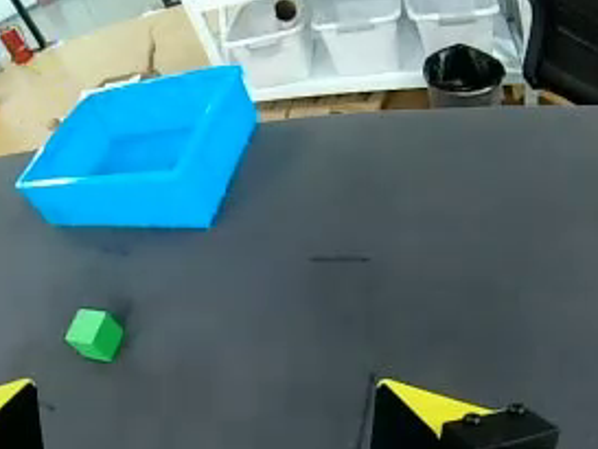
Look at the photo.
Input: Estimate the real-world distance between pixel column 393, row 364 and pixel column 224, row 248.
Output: 17.6cm
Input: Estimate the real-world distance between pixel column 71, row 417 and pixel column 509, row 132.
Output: 44.2cm
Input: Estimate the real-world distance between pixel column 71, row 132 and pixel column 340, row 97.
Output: 130.4cm
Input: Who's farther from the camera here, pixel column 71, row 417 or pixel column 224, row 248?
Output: pixel column 224, row 248
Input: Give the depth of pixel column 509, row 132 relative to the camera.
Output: 38.7cm
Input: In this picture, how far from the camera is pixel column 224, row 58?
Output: 163.4cm
